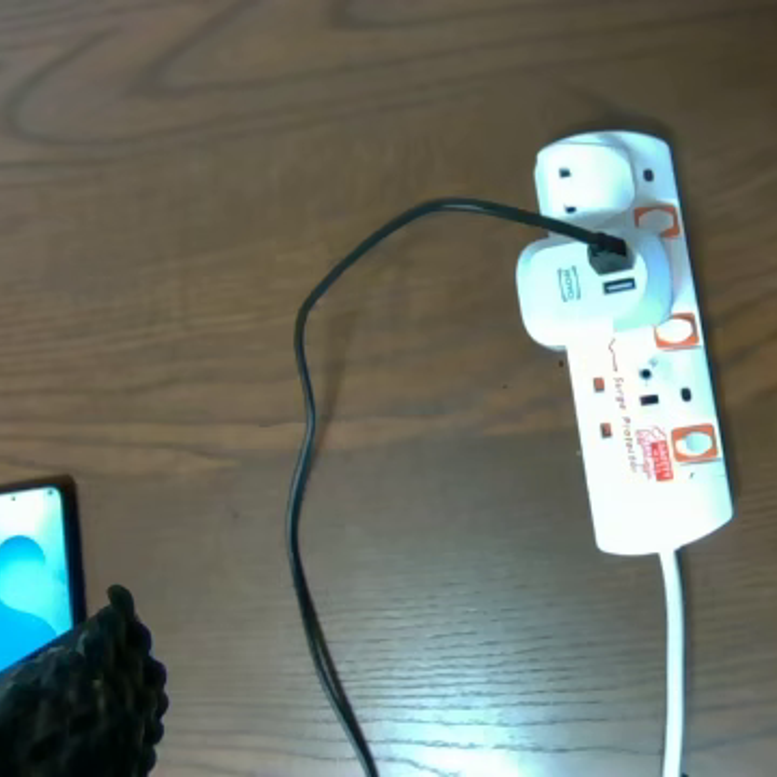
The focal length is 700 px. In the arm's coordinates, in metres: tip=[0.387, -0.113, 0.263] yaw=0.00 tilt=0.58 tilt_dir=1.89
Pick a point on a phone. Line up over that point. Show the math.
Phone: pixel (24, 527)
Going straight down, the gripper lands at: (586, 516)
Error right in the picture ≈ -0.339 m
Error up in the picture ≈ -0.012 m
Picture right, in the arm's axes = (cos(yaw), sin(yaw)) = (cos(0.00), sin(0.00)) = (1.000, 0.000)
Picture up, in the arm's axes = (-sin(yaw), cos(yaw)) = (0.000, 1.000)
Move = error right * picture right + error up * picture up = -0.339 * (1.000, 0.000) + (-0.012) * (0.000, 1.000) = (-0.339, -0.012) m
Target = tip + move = (0.387, -0.113) + (-0.339, -0.012) = (0.048, -0.125) m
Distance to move = sqrt((-0.339)^2 + (-0.012)^2) = 0.339 m
Lined up before moving (within 0.02 m)? 0.339 >= 0.02, so no
